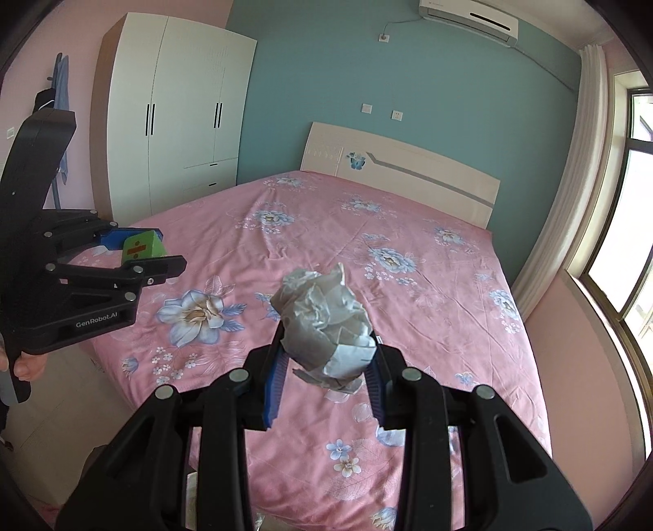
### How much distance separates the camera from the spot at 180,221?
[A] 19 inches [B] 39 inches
B

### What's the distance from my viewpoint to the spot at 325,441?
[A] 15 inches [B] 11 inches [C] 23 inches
A

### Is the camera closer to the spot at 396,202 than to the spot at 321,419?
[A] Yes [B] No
B

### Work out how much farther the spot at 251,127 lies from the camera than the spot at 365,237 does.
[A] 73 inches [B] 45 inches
B

